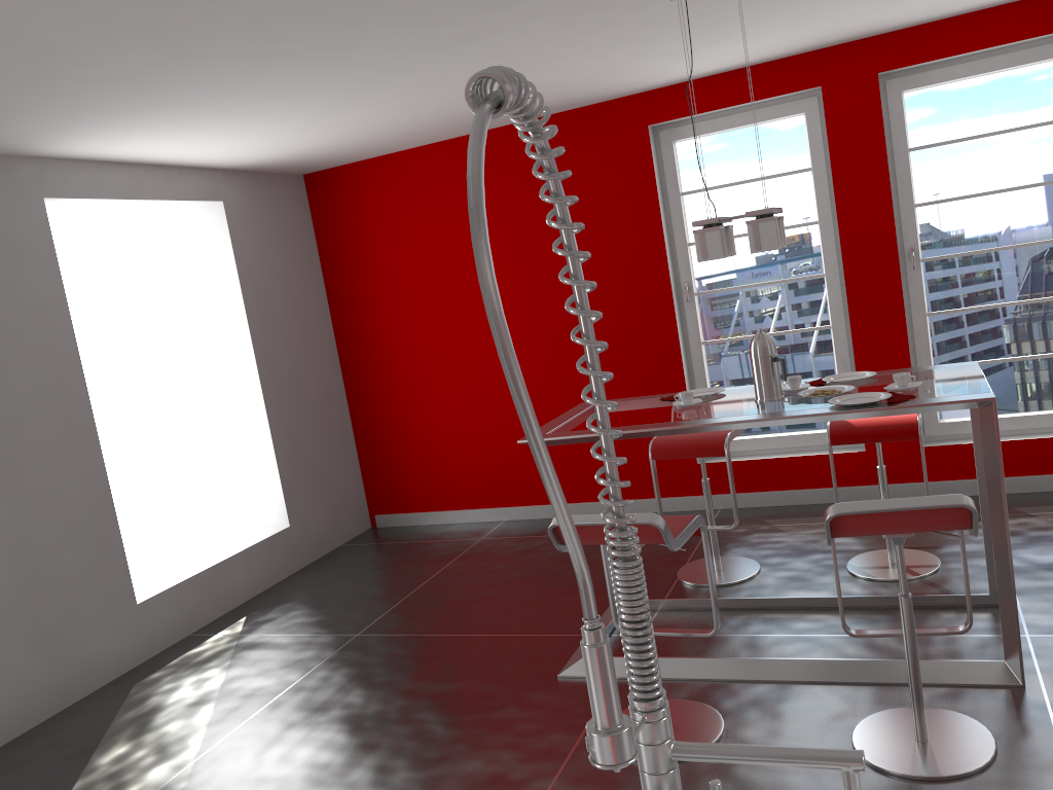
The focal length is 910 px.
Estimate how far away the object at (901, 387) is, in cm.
334.4
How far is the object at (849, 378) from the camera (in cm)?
372.7
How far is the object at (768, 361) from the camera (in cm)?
356.2
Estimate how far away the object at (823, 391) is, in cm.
348.9
